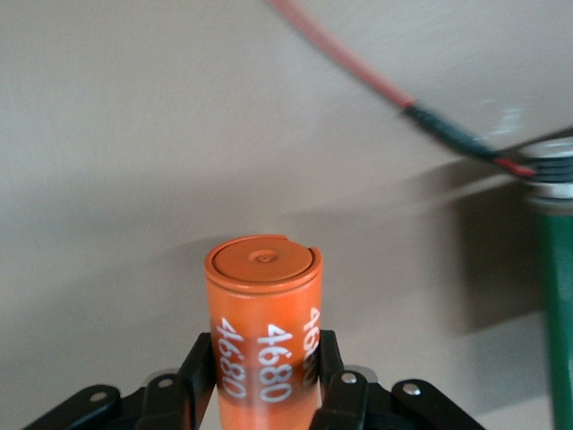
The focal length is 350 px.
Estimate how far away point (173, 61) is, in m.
0.168
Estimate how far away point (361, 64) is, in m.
0.179
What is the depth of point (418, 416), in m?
0.095
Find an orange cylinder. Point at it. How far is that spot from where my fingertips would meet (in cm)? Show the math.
Where the fingertips would meet: pixel (267, 350), depth ~ 16.4 cm
Orange cylinder: pixel (263, 278), depth ~ 12.3 cm
Forward = object depth - fingertip depth = 12.3 - 16.4 = -4.1 cm
Right of the fingertips ~ 0.1 cm
Down from the fingertips ~ -4.1 cm
Straight-line distance = sqrt(forward**2 + right**2 + down**2) = sqrt((-4.1)**2 + 0.1**2 + (-4.1)**2) = 5.8 cm
